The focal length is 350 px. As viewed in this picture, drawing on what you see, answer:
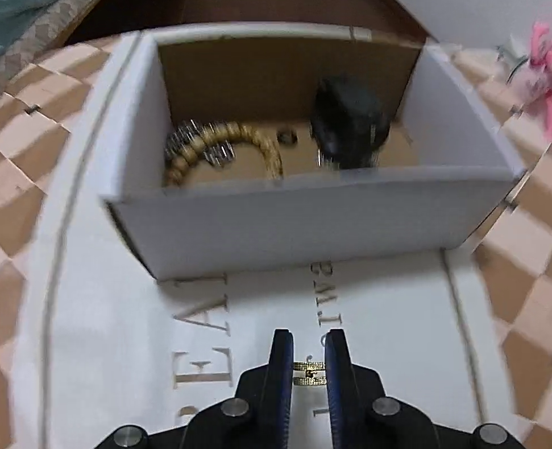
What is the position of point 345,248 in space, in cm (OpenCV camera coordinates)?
(3.5, 1.2, 17.1)

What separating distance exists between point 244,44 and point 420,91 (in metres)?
0.119

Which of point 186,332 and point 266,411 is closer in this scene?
point 266,411

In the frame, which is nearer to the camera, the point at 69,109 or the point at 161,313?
the point at 161,313

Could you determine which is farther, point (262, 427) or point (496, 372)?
point (496, 372)

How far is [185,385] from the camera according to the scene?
0.144 meters

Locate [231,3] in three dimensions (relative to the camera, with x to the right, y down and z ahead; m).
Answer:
(-0.218, -0.996, 1.342)

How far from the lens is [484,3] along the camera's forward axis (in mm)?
801

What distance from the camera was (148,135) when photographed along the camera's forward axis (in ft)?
0.547

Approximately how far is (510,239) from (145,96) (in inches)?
9.41

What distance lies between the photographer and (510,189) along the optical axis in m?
0.140

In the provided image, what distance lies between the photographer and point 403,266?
0.183m

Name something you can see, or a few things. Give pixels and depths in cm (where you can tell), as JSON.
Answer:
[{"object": "small gold charm", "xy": [311, 371]}, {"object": "box", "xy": [303, 225], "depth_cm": 14.5}]

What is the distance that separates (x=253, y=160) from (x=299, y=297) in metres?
0.093

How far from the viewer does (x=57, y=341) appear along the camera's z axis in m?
0.149

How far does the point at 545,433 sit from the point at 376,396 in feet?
0.512

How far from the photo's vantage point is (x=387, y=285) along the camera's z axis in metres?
0.177

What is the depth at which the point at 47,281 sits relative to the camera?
16.6cm
